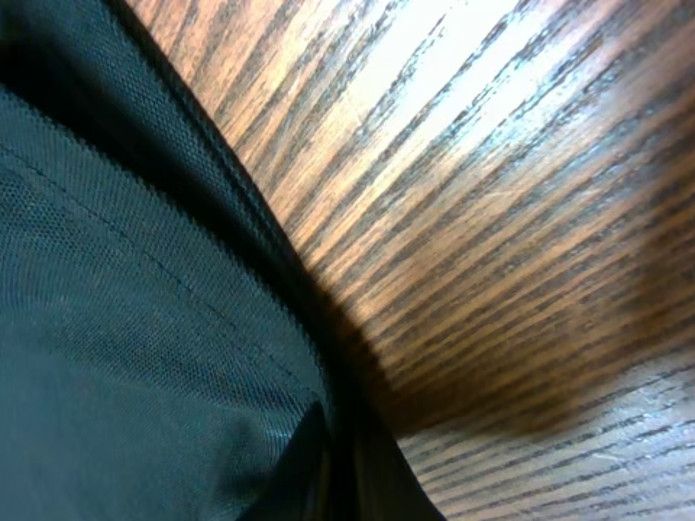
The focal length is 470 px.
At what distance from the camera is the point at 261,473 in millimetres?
121

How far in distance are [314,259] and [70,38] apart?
0.214 ft

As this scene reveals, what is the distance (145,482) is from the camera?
0.528 feet

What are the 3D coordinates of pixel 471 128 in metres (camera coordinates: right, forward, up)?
(0.017, 0.063, 0.018)

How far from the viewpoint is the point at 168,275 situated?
4.19 inches

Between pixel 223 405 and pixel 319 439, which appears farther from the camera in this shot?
pixel 223 405

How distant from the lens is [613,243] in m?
0.06

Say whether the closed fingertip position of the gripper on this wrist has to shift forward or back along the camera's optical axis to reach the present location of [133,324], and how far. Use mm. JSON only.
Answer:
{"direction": "forward", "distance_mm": 27}

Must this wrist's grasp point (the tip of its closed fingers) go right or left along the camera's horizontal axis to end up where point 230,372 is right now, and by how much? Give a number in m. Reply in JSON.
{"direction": "left", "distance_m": 0.026}

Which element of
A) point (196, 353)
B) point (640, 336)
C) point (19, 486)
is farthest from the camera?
point (19, 486)

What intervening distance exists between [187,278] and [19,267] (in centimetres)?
6.8

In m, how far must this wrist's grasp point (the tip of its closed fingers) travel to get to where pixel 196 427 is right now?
0.05

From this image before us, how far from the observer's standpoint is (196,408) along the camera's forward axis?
0.12m

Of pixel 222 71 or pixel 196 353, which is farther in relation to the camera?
pixel 196 353

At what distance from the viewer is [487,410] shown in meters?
0.08

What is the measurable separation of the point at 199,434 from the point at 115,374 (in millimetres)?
32

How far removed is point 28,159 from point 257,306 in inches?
2.72

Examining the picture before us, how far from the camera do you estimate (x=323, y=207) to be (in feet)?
0.26

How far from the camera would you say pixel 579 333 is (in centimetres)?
6.9

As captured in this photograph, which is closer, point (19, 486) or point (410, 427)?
point (410, 427)

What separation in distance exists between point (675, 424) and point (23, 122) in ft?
0.46

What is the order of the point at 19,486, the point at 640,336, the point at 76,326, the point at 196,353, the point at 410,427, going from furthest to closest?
the point at 19,486 → the point at 76,326 → the point at 196,353 → the point at 410,427 → the point at 640,336

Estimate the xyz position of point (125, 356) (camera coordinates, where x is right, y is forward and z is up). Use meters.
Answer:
(-0.062, 0.129, -0.027)

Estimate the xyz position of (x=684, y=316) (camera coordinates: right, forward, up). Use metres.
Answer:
(0.044, 0.061, -0.007)

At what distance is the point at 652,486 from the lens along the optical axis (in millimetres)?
75

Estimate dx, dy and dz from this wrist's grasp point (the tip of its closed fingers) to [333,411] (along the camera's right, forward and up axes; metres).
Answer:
(-0.001, -0.009, 0.007)

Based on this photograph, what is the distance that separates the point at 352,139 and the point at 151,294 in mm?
69
